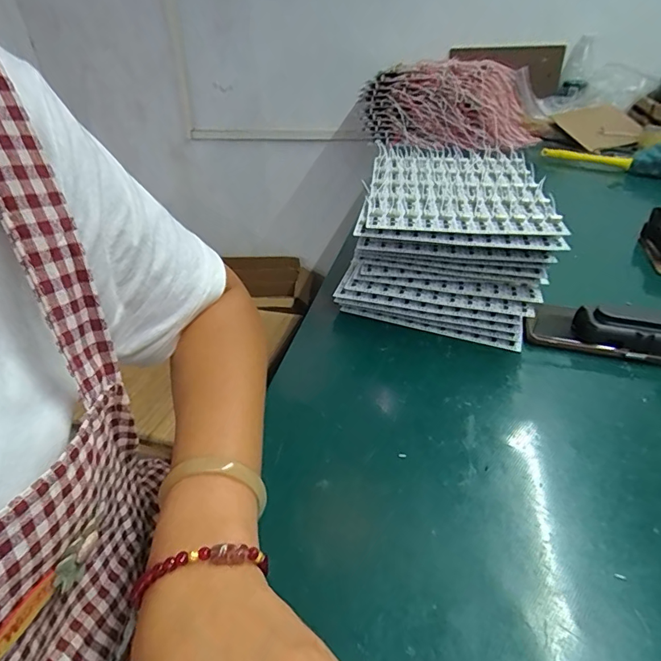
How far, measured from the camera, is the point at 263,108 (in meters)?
1.47

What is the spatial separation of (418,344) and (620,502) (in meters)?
0.22

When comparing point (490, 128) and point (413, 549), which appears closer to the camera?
point (413, 549)

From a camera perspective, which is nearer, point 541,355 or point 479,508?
point 479,508

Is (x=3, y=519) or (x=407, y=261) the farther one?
(x=407, y=261)

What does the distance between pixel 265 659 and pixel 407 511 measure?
0.16m

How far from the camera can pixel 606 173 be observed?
95.2 centimetres

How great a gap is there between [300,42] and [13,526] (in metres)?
1.54

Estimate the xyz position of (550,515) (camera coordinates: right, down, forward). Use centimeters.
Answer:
(15.2, 12.8, 31.0)

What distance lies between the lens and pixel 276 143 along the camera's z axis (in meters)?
1.50

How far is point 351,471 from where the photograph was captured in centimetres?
33.8

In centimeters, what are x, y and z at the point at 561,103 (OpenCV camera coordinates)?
(60.6, -59.7, 117.7)

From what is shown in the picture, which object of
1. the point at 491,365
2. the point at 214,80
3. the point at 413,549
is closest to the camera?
the point at 413,549

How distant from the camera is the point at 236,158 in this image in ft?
5.00

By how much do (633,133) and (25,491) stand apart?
1.35 metres

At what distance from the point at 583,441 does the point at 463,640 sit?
0.19m

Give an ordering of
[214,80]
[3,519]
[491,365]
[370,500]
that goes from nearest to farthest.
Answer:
[3,519]
[370,500]
[491,365]
[214,80]

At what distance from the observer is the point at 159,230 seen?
0.980 ft

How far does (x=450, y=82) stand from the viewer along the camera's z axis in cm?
105.1

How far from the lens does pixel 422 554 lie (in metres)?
0.29

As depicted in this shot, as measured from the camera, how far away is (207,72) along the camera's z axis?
1.43 m

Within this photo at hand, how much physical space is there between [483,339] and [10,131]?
0.42 meters

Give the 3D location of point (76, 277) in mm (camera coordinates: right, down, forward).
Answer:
(-124, -26, 218)
